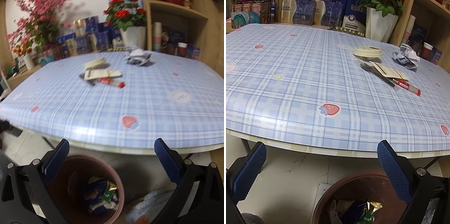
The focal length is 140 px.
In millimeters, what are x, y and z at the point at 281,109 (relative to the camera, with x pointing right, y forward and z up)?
(-79, 190, 3)

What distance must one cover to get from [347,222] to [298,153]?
422 mm

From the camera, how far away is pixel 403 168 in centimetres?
7.7

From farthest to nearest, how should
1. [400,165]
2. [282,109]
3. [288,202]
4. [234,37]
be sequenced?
[288,202] → [234,37] → [282,109] → [400,165]

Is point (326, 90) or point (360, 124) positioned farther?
point (326, 90)

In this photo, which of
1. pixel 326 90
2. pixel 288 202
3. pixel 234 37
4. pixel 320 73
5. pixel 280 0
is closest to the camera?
pixel 326 90

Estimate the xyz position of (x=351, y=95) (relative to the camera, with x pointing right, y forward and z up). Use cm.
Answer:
(2.4, 25.2, 2.8)

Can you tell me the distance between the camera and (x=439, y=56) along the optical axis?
759 millimetres

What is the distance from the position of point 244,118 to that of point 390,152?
186 mm

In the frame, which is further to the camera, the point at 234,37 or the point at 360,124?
the point at 234,37

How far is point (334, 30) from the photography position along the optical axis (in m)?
0.725

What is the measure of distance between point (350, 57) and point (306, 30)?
0.934ft

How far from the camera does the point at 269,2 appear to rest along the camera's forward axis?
1.856 ft

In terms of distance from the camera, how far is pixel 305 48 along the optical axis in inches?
14.37

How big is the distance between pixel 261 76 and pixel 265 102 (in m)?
0.077

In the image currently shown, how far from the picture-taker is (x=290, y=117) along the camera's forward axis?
7.41 inches

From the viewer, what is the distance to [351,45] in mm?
479

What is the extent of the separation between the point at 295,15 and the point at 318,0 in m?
0.167

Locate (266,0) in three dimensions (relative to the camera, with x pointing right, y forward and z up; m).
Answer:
(-0.364, 0.531, 0.594)

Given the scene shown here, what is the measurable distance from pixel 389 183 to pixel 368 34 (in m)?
0.684

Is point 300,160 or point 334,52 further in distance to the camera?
point 300,160

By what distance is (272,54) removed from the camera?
0.305 metres

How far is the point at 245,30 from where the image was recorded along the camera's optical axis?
1.403ft
